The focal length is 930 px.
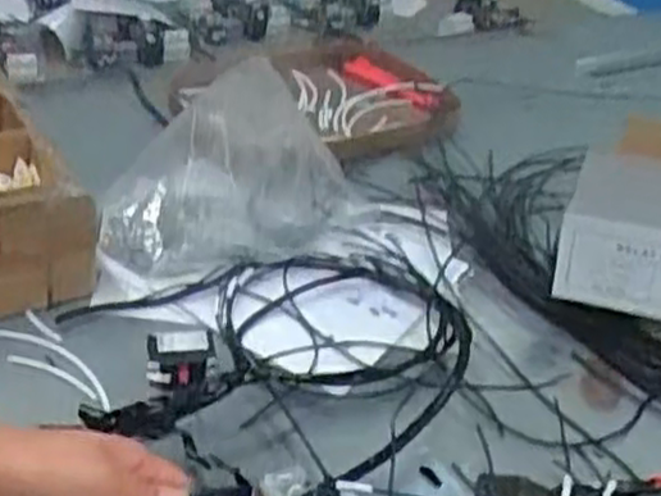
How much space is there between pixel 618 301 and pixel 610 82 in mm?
599

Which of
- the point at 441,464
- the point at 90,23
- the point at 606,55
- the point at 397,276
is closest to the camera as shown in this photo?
the point at 441,464

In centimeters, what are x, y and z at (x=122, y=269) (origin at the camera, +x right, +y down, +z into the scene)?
(-16.9, 1.8, 75.2)

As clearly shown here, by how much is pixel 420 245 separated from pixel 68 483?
413 mm

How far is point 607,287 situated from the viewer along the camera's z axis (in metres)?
0.725

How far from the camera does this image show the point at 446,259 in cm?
80.4

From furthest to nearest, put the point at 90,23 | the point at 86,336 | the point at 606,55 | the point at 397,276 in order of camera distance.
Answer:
the point at 90,23, the point at 606,55, the point at 397,276, the point at 86,336

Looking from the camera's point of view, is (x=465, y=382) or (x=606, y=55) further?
(x=606, y=55)

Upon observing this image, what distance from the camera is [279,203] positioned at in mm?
821

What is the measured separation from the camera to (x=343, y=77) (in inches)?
43.63

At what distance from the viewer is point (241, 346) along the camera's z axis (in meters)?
0.671

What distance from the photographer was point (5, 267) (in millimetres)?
661

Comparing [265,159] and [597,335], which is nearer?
[597,335]

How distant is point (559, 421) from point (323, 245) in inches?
9.72

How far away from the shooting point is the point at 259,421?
0.633 meters

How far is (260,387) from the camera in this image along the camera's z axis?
0.643 meters

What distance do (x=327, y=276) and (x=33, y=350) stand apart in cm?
24.5

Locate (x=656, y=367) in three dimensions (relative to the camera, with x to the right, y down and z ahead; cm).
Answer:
(24.7, 9.0, 72.2)

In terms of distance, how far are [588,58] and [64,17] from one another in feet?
5.057

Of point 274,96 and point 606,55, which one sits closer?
point 274,96

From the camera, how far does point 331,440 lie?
24.92 inches

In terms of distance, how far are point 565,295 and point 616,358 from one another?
61 millimetres

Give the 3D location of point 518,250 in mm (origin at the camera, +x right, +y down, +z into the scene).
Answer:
(162, 2, 818)
